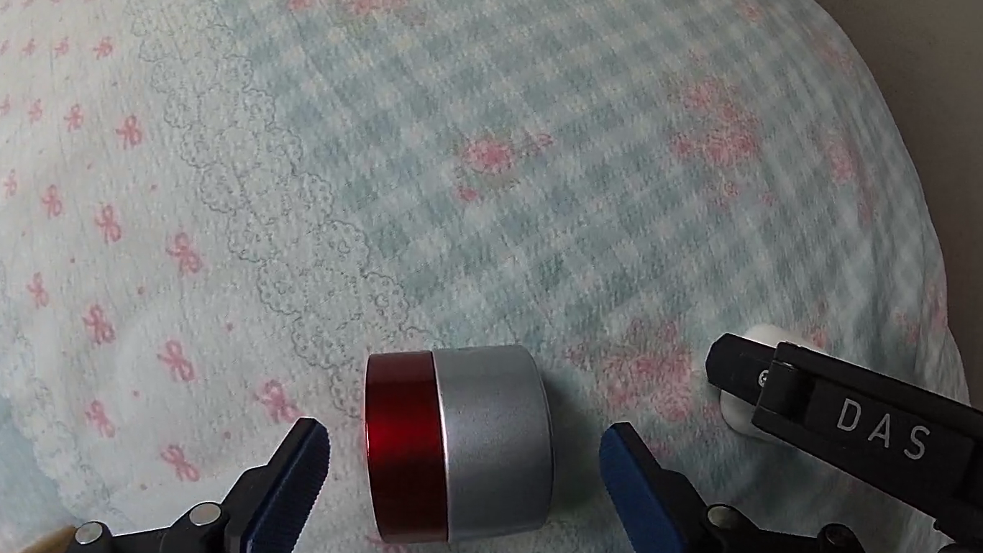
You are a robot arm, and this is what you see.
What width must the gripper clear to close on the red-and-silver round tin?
about 4 cm
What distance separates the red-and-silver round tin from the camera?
about 9 cm
